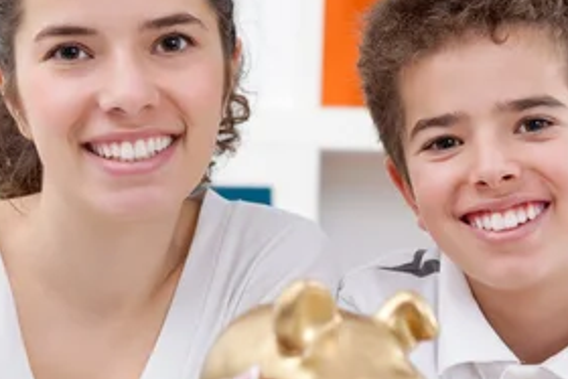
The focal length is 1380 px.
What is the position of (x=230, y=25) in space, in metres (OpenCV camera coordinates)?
(-0.05, -0.15, 1.25)

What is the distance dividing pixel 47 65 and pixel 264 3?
939mm

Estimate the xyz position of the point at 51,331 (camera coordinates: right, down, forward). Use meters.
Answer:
(-0.21, 0.13, 1.23)

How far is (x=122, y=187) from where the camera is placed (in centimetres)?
113

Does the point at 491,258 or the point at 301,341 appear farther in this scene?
the point at 491,258

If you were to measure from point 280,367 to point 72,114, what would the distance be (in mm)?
459

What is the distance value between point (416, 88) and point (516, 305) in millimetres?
213

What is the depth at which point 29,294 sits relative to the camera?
1234mm

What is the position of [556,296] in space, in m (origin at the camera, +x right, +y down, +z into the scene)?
(0.24, 0.09, 1.21)

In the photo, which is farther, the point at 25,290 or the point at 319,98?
the point at 319,98

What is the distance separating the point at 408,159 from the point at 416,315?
17.3 inches

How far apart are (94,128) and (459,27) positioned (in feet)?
1.03

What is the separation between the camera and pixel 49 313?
1236mm

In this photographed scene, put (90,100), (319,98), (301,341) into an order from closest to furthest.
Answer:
(301,341), (90,100), (319,98)

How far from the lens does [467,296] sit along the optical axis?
1219mm

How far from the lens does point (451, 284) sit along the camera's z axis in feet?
4.03

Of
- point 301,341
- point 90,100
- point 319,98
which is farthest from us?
point 319,98

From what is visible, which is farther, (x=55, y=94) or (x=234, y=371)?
(x=55, y=94)

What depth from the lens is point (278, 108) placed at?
202 centimetres

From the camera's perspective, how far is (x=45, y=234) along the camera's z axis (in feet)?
4.07

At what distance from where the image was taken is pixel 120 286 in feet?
4.09

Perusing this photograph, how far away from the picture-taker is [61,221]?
1.22 m

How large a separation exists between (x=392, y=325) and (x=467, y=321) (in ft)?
1.50
